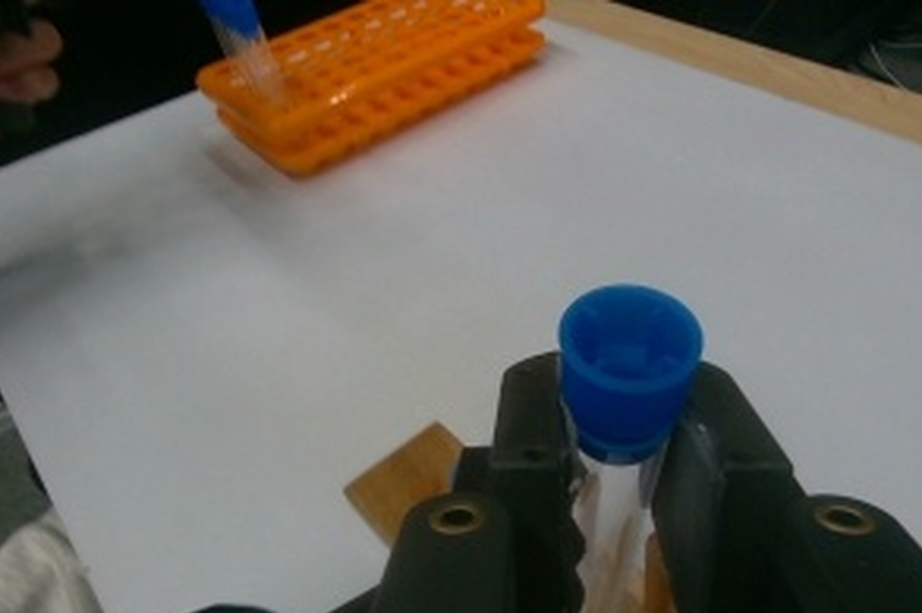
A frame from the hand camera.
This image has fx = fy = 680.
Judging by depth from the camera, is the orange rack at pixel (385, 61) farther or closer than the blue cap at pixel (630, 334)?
farther
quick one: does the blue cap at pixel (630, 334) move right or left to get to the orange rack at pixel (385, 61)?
left
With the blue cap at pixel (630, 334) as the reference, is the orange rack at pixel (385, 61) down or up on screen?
up
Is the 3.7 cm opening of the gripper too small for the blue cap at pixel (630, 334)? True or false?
False
